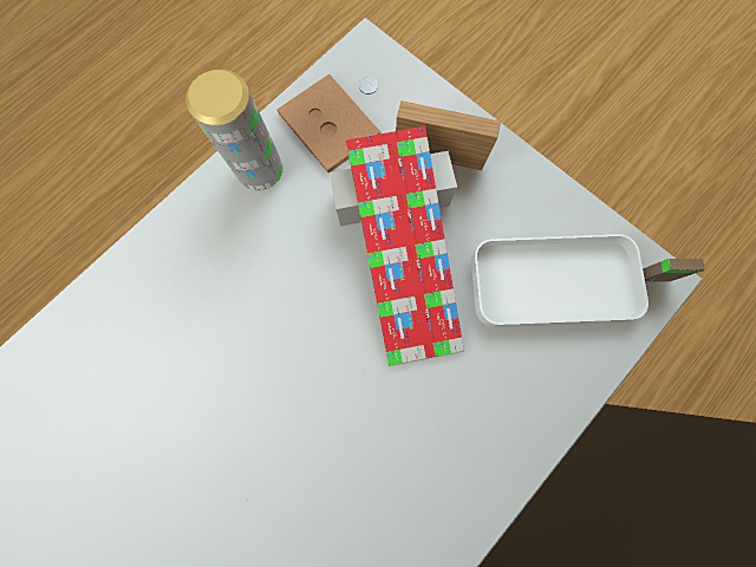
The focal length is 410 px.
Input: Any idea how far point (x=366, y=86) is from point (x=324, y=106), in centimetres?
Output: 5.9 centimetres
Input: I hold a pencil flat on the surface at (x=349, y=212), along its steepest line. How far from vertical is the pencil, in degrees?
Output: 2°
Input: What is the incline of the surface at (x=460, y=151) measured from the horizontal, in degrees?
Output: 90°
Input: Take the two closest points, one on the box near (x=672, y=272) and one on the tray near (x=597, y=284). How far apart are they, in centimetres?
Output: 0.5 centimetres
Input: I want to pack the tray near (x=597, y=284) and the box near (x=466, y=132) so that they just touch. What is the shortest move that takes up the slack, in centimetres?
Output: 8.8 centimetres
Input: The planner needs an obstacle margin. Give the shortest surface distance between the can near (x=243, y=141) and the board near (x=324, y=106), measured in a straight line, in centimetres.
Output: 3.2 centimetres
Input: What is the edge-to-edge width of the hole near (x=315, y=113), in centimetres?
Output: 1.5 centimetres
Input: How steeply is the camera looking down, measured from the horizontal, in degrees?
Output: 77°
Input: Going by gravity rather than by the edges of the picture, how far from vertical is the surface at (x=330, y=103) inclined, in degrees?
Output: 90°
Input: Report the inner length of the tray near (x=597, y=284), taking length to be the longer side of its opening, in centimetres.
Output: 16.7 centimetres
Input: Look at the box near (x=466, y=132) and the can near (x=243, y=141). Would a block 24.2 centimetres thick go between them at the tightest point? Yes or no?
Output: no
